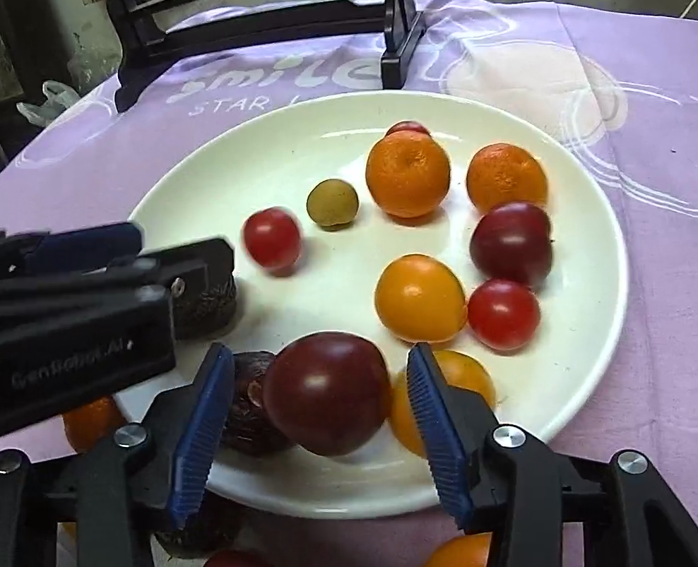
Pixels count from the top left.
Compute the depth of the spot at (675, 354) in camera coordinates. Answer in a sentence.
Seen from the camera, the spot at (675, 354) lies at a depth of 15.2 cm.
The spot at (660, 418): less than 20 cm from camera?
Yes
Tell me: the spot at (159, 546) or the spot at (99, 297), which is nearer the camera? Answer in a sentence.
Between the spot at (159, 546) and the spot at (99, 297), the one closer to the camera is the spot at (99, 297).
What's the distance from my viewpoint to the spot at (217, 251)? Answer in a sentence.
The depth of the spot at (217, 251) is 21.2 cm.
